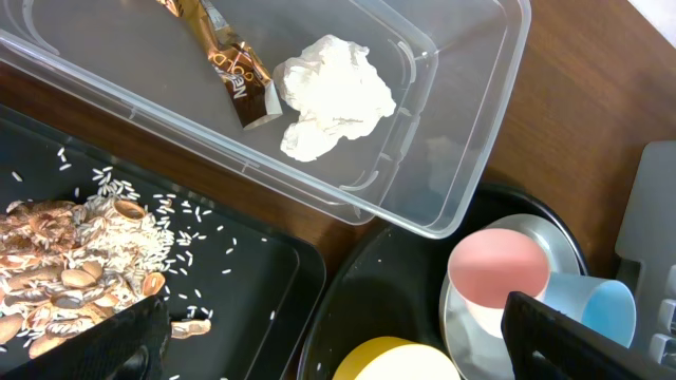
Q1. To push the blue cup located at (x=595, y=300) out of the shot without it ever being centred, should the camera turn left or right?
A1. left

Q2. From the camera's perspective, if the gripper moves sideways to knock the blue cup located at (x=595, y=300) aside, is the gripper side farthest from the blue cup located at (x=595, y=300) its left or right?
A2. left

